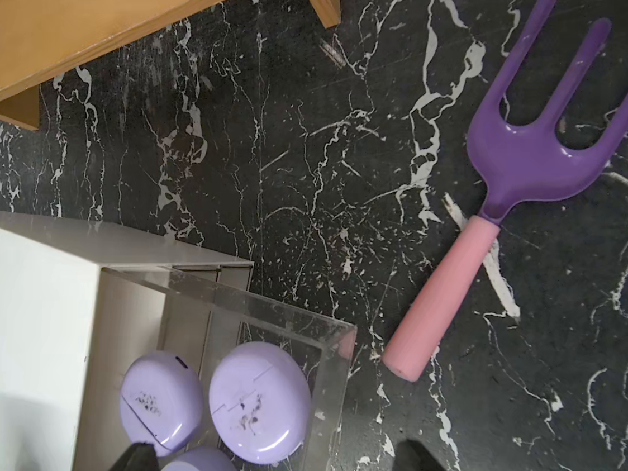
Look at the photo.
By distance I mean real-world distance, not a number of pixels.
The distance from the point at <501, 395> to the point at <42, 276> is 10.6 in.
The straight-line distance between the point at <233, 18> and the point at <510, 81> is 8.7 in.
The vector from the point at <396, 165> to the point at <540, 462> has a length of 7.4 in.
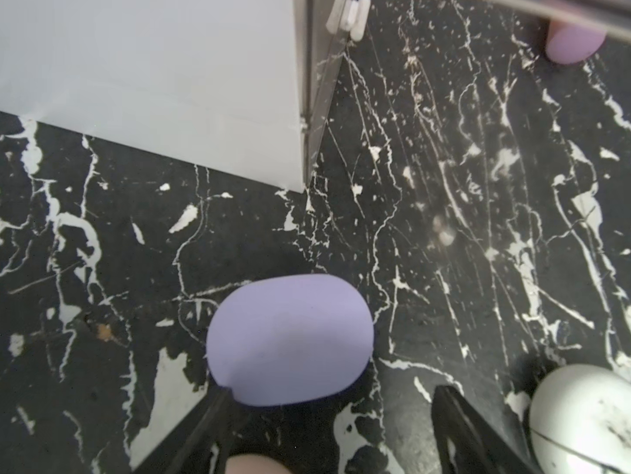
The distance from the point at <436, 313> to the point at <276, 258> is 3.0 in.
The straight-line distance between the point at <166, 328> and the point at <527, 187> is 7.2 in.
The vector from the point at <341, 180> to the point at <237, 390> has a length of 3.7 in.
